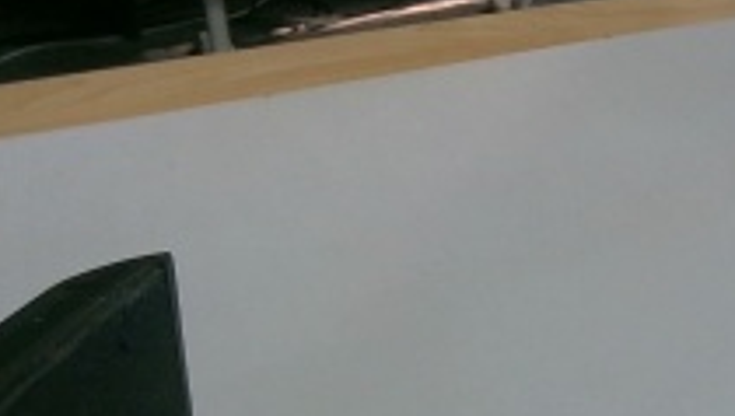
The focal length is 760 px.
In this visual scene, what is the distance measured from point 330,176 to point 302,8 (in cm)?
175.7

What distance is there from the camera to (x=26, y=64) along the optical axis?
5.822ft

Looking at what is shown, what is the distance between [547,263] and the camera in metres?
0.278

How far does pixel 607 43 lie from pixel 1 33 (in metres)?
1.663

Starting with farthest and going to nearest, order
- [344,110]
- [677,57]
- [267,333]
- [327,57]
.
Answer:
[327,57] → [677,57] → [344,110] → [267,333]

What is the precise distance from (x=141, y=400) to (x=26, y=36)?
1886mm

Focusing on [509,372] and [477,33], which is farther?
[477,33]

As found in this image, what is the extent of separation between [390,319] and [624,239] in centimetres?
10.0

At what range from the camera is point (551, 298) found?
0.863 feet

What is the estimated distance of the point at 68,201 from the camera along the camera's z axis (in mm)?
322

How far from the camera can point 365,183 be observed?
1.064ft

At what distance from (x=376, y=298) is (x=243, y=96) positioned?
193mm

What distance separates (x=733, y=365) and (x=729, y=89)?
205mm

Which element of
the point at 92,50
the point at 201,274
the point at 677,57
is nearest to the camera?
the point at 201,274

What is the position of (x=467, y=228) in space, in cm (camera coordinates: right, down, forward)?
(4.0, 0.8, 29.7)

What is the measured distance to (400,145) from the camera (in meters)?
0.349

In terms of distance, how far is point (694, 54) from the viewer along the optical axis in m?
0.420

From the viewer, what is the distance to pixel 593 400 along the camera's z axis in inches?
8.88

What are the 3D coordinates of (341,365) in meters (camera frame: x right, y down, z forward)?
(-0.008, 0.050, 0.243)

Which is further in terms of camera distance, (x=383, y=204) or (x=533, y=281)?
(x=383, y=204)

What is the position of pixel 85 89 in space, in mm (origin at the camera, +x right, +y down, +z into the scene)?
(-147, -62, 436)

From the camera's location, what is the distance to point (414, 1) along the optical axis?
2052mm

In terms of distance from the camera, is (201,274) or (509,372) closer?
(509,372)
